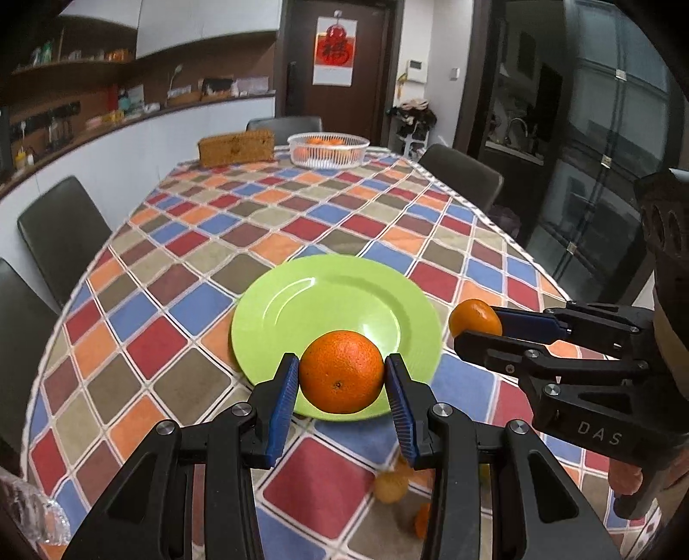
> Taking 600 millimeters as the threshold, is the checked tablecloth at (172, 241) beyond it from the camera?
No
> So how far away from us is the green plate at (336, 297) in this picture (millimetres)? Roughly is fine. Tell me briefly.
Maybe 314 millimeters.
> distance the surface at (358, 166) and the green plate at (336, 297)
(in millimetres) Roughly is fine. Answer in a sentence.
It's about 609 millimeters.
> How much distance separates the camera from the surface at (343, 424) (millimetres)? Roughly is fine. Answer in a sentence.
Its depth is about 208 millimeters.
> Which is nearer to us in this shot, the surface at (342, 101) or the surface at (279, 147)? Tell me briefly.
The surface at (279, 147), by the look of it.
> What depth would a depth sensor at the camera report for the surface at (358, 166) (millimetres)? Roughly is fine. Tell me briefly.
767 millimeters or so.
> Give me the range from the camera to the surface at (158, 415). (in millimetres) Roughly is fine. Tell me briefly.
186 millimeters.
